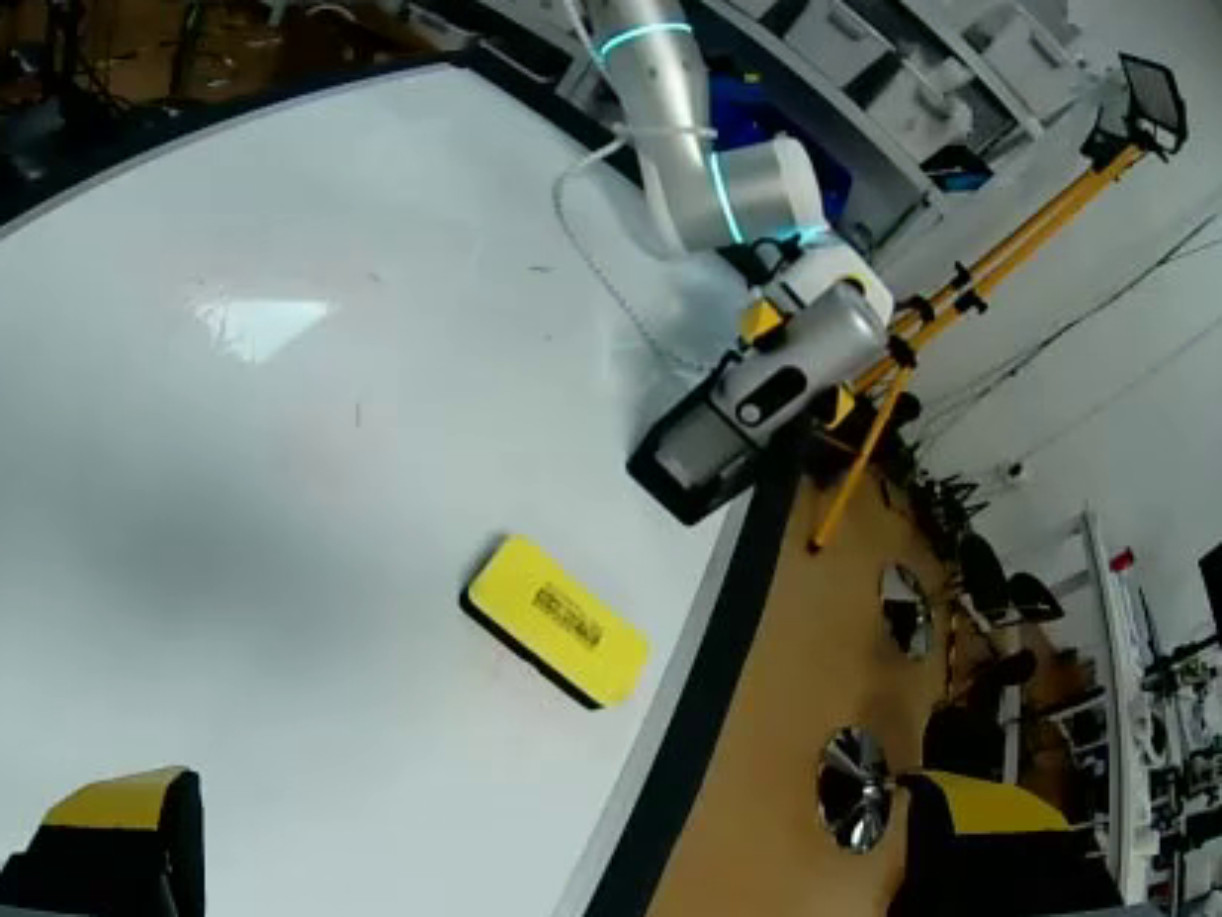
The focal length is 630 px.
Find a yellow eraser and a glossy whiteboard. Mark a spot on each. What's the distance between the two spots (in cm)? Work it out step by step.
Yellow eraser: pixel (523, 595), depth ≈ 34.6 cm
Glossy whiteboard: pixel (155, 491), depth ≈ 28.8 cm
Gap across the image ≈ 20.5 cm
Depth gap = 34.6 - 28.8 = 5.8 cm
Total distance = √(gap across the image² + depth gap²) = √(20.5² + 5.8²) = 21.3 cm
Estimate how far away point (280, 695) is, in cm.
27.8
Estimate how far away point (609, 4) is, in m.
0.417
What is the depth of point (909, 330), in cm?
193.1
